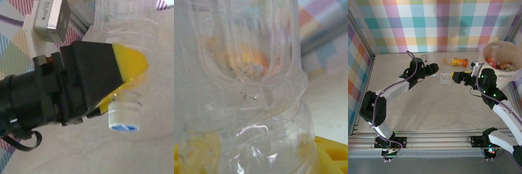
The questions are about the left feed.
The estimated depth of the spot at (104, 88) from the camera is 0.235 metres.
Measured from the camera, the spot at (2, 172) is 0.751 metres away.
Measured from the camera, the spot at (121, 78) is 0.236 metres away.
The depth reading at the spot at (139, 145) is 0.502 metres.
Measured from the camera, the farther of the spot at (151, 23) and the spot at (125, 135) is the spot at (125, 135).
